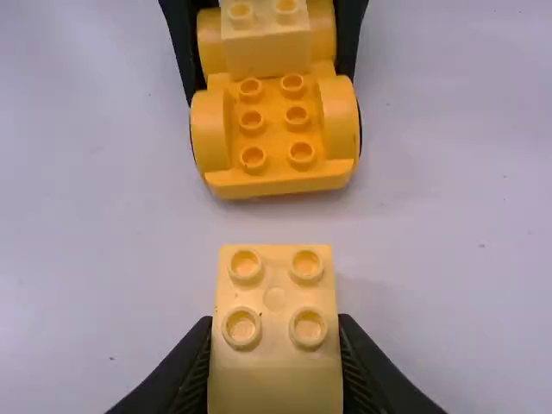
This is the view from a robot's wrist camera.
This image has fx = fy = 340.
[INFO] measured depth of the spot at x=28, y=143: 154 millimetres.
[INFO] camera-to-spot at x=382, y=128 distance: 152 millimetres.
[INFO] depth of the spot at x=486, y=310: 107 millimetres.
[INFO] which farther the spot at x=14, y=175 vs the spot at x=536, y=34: The spot at x=536, y=34.
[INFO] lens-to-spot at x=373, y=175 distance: 138 millimetres.
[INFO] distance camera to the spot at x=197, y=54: 138 millimetres.
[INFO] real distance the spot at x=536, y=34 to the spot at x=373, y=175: 144 millimetres.
